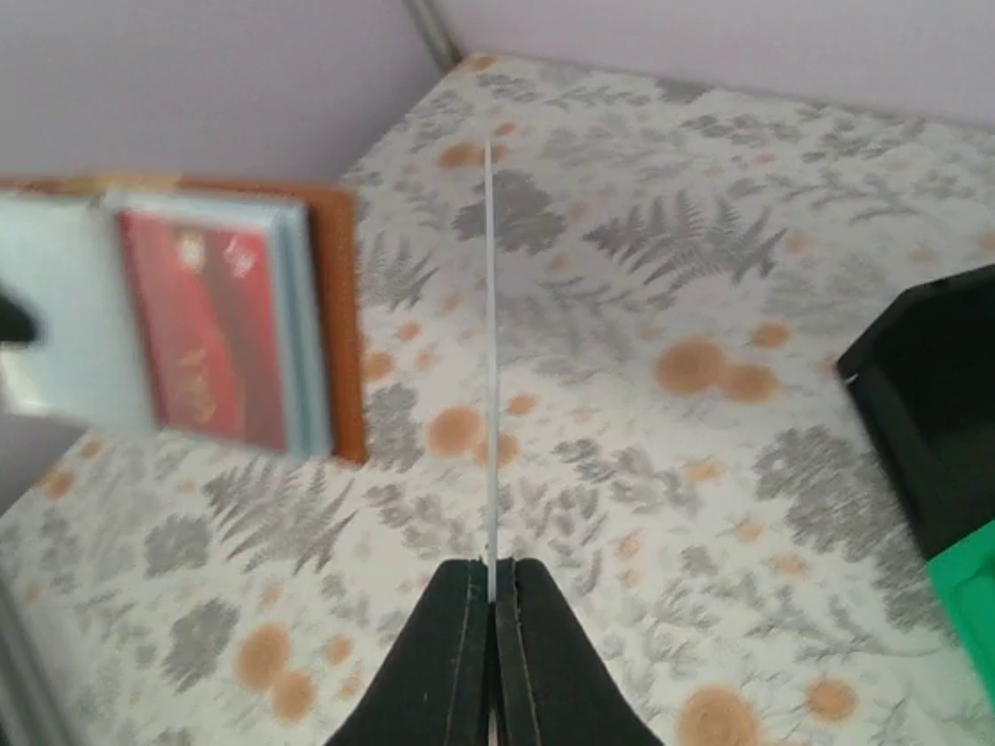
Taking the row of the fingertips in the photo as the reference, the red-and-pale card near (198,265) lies above it.
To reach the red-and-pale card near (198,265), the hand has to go left.
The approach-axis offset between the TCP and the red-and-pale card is 15 cm.
